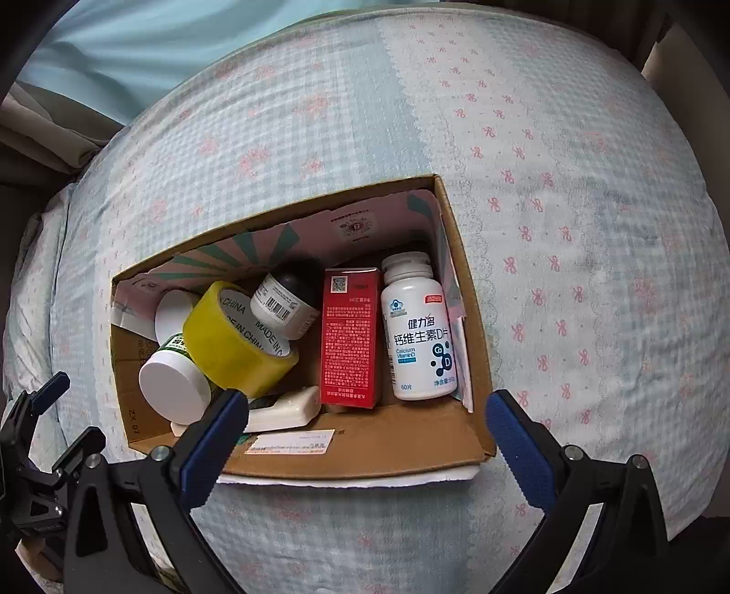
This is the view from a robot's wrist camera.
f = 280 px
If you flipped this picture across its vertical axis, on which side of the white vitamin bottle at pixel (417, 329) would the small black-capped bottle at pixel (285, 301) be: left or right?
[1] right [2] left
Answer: [1]
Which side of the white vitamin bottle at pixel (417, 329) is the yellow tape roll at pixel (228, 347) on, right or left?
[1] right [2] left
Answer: [2]
